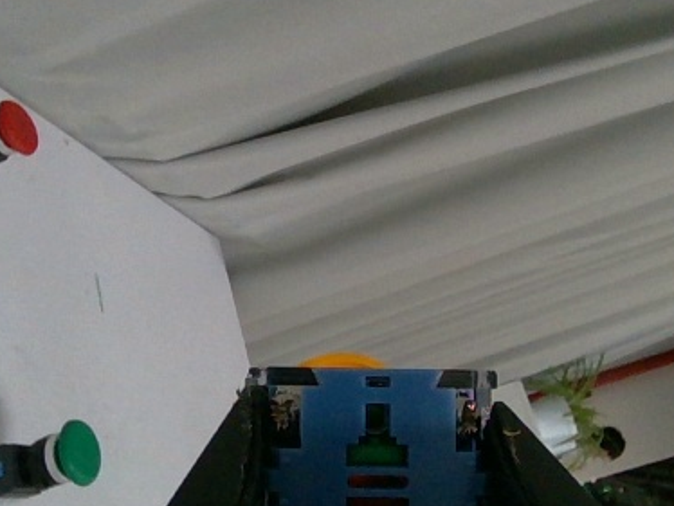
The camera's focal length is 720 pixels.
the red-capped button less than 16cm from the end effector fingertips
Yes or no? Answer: No.
